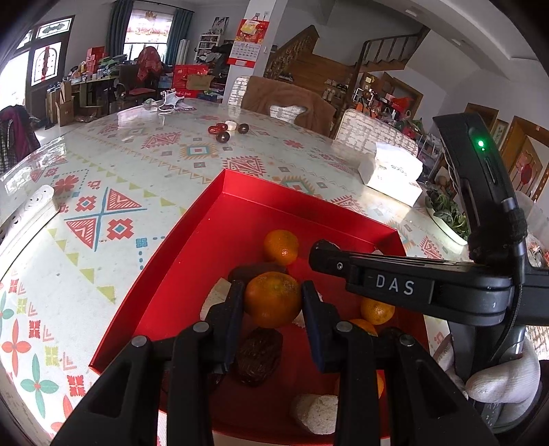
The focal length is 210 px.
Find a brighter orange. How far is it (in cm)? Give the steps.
Position in the image: (271, 294)
Opposite edges: (272, 271), (272, 328)
Size in the image = 328 - 271 = 57 px
Actual size ≈ 3.2 cm
Depth = focal length · actual size / size in the image = 210 · 3.2 / 57 = 11.8 cm
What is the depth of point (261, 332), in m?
0.13
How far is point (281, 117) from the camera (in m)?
0.82
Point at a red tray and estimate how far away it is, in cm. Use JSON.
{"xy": [220, 234], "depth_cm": 20.6}
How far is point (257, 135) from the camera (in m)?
0.47
